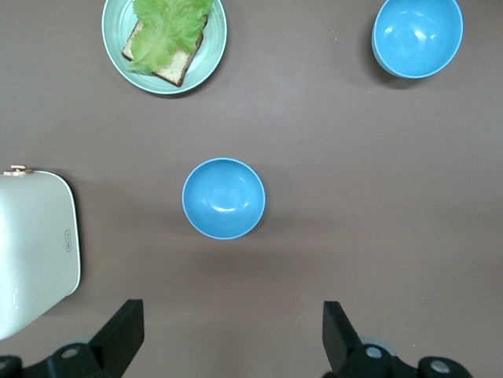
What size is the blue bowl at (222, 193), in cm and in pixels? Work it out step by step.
True size ≈ 13.7 cm
Edges: (181, 198), (265, 198)
Size in pixels = 265 - 181 = 84 px
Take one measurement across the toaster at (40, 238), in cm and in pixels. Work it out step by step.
True size ≈ 22.9 cm
Edges: (40, 171), (40, 315)
Size in pixels = 315 - 171 = 144 px
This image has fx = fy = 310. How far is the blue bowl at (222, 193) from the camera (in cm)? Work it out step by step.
Distance from the camera = focal length · true size / size in pixels = 310 · 13.7 / 84 = 50.6 cm
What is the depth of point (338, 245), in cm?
55.9
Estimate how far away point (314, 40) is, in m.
0.501
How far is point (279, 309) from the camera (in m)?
0.580
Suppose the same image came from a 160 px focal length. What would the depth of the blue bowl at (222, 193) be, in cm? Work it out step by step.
Distance from the camera = focal length · true size / size in pixels = 160 · 13.7 / 84 = 26.1 cm
